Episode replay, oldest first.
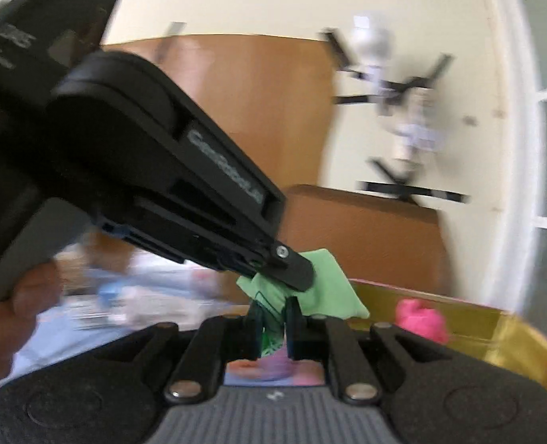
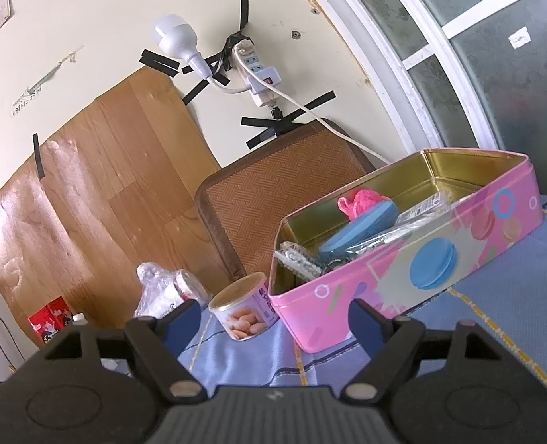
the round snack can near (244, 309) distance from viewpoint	33.7cm
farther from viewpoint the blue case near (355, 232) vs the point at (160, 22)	the point at (160, 22)
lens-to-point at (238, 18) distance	57.5cm
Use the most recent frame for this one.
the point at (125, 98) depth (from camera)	56.8cm
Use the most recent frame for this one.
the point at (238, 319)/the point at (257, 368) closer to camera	the point at (257, 368)
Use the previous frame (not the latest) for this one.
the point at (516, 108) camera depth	45.7cm
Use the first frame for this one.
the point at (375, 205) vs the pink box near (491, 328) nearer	the pink box near (491, 328)
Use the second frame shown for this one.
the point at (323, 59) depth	60.5cm
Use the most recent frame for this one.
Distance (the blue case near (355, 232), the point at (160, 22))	54.0cm
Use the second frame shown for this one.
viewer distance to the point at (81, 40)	54.2cm
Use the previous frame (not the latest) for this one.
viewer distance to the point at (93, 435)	3.5cm
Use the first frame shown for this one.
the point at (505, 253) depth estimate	47.7cm
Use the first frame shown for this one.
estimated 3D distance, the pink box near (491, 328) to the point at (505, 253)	19.7cm
